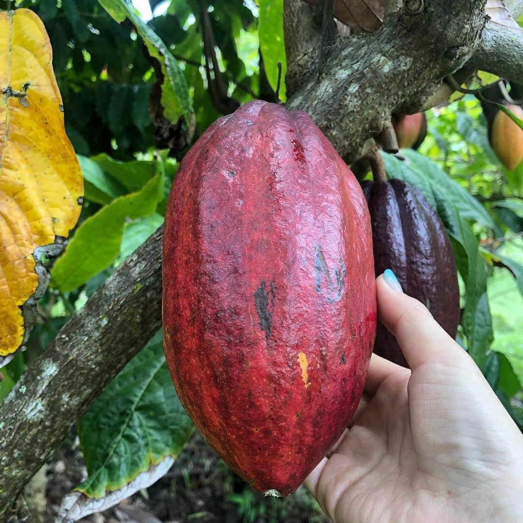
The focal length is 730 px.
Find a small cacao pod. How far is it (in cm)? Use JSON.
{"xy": [269, 292], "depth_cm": 40.1}
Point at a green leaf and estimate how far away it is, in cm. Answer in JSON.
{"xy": [131, 424], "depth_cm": 57.5}
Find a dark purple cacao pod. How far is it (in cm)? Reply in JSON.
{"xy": [412, 256], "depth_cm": 53.1}
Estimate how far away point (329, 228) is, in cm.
41.6
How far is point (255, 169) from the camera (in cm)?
42.3
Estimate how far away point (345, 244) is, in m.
0.420
